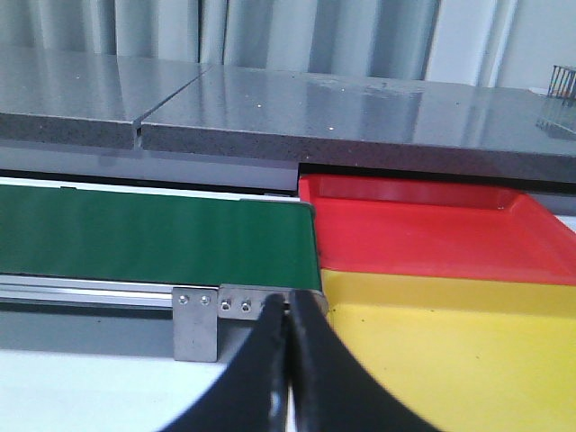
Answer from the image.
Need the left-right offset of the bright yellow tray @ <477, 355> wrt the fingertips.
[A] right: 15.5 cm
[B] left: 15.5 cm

[A] right: 15.5 cm

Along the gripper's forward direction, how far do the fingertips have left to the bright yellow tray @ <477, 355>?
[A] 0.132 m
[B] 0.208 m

[B] 0.208 m

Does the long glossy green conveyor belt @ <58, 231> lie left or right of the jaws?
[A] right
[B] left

[B] left

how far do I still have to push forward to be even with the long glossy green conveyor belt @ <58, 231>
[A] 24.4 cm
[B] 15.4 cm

[A] 24.4 cm

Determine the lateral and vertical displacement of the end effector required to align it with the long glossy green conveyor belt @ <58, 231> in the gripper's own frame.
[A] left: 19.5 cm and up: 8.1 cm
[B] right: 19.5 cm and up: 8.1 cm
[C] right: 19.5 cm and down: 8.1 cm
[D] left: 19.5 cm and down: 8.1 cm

[D] left: 19.5 cm and down: 8.1 cm

